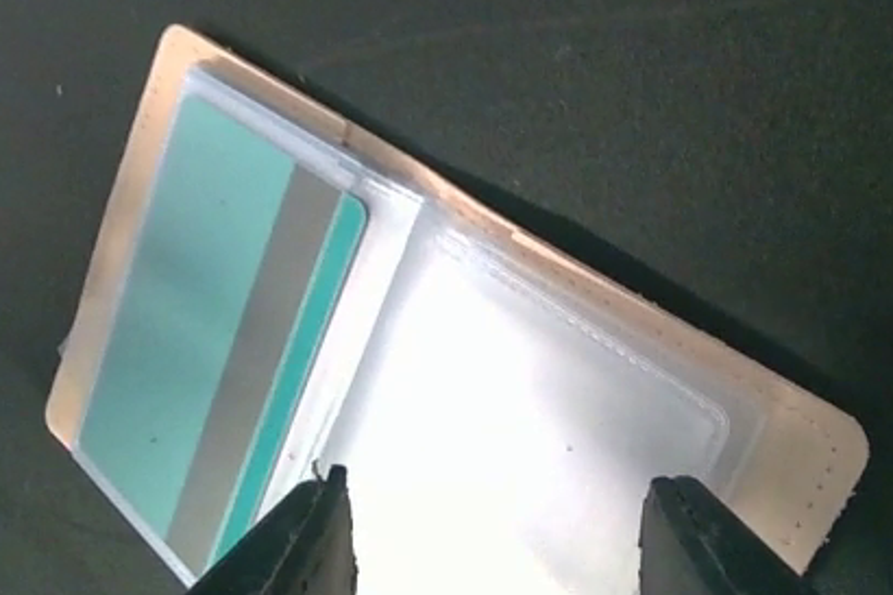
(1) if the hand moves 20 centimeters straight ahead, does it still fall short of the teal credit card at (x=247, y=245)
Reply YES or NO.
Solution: NO
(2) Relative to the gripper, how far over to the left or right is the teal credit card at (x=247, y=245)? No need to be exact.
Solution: Best guess: 5 centimeters left.
